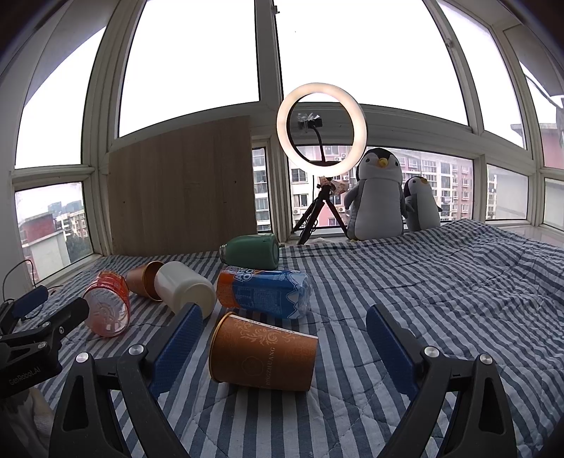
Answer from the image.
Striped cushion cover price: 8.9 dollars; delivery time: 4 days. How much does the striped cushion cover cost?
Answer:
8.9 dollars
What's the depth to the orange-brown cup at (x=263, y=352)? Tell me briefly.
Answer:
Roughly 159 millimeters.
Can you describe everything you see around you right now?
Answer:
I see several cups and cans in different colours lying on striped fabric, with my black gripper parts reaching in from the bottom and left. Behind them are a brown panel, a lit ring on a tripod and two penguin plush toys. Large windows surround the scene, with buildings visible outside.
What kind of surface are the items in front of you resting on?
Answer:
They are resting on a striped fabric cover that looks like bedding.
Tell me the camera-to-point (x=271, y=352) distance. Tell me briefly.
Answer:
I'd estimate 158 millimeters.
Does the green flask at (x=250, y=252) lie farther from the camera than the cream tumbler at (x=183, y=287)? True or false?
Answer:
True.
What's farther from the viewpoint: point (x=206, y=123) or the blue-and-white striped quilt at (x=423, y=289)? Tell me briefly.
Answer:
Point (x=206, y=123) sits farther back.
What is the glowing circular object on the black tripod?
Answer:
It is a ring light.
